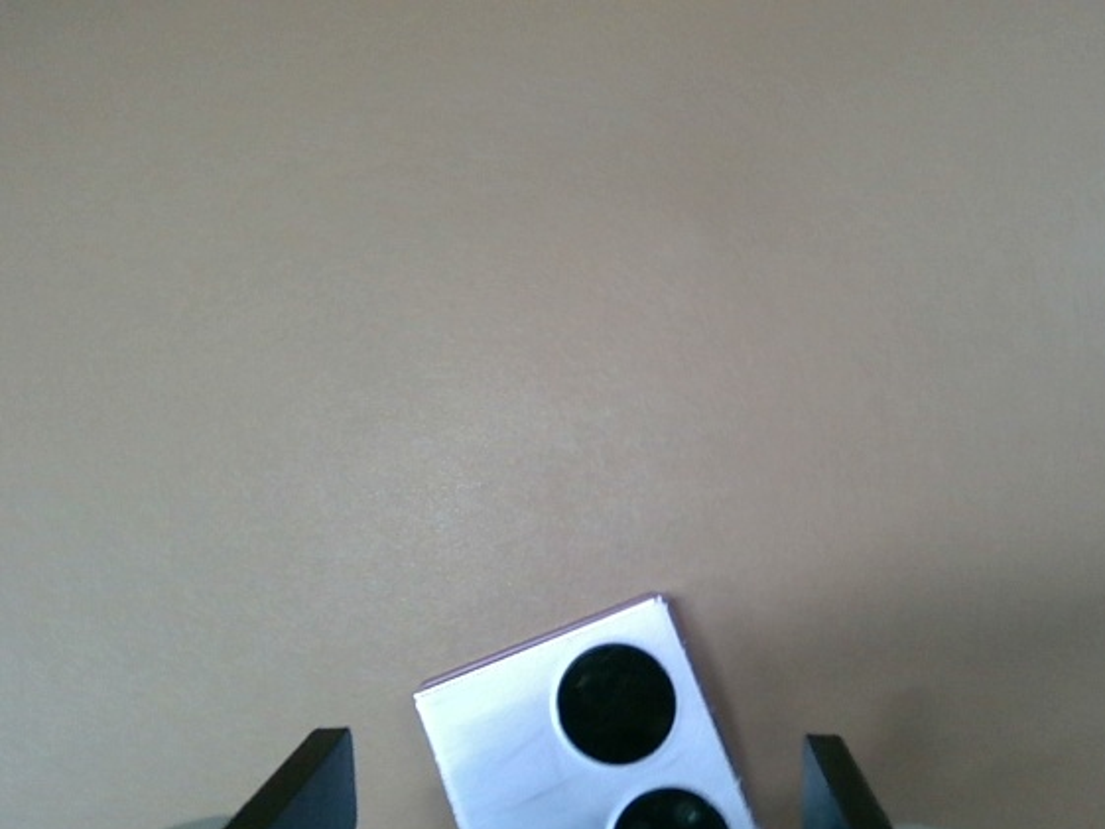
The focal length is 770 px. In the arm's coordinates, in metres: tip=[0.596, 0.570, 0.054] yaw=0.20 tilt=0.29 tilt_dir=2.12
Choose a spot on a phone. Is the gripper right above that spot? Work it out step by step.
Phone: pixel (509, 766)
Going straight down, the gripper lands at: (609, 722)
Offset right in the image ≈ -0.027 m
Offset up in the image ≈ -0.012 m
Image right, in the arm's axes = (cos(yaw), sin(yaw)) = (cos(0.20), sin(0.20)) = (0.980, 0.199)
Image up, in the arm's axes = (-sin(yaw), cos(yaw)) = (-0.199, 0.980)
Move = offset right · image right + offset up · image up = -0.027 · (0.980, 0.199) + (-0.012) · (-0.199, 0.980) = (-0.024, -0.017) m
Target = tip + move = (0.596, 0.570) + (-0.024, -0.017) = (0.572, 0.553) m
Length of the move = √((-0.024)² + (-0.017)²) = 0.029 m
Lined up (within 0.02 m)? 0.029 ≥ 0.02, so no
